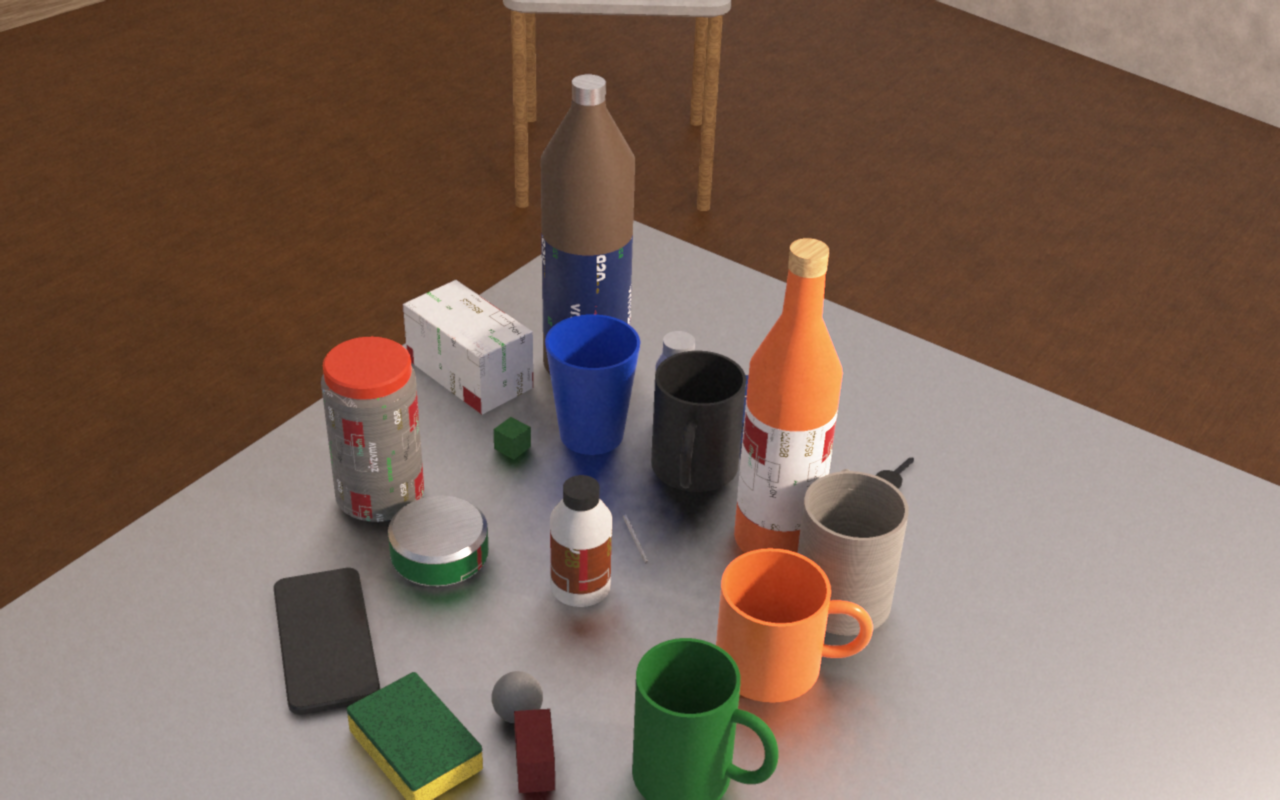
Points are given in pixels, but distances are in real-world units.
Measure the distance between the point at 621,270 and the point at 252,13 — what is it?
108.91 inches

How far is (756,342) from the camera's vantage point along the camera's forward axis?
1.59 m

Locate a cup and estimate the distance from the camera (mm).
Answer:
(592, 390), 1378 mm

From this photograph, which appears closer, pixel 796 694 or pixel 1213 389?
pixel 796 694

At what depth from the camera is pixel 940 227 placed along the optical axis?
3.16 m

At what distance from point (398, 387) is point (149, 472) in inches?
53.02

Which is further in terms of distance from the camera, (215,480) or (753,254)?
(753,254)

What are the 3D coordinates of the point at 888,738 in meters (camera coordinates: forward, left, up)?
(1.179, -0.193, -0.263)

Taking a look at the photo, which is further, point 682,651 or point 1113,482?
point 1113,482

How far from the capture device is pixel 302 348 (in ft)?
9.05

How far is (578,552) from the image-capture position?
1.24m

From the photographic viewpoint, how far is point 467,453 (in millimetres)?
1434

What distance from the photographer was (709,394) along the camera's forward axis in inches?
56.25

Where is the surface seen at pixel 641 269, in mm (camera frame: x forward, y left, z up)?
(1694, -2, 146)

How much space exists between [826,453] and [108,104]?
8.861 feet

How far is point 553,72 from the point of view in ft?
12.07

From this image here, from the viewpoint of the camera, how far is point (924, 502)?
1.40 meters

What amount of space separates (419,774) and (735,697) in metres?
0.24

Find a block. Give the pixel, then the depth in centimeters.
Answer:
(534,750), 111.6 centimeters
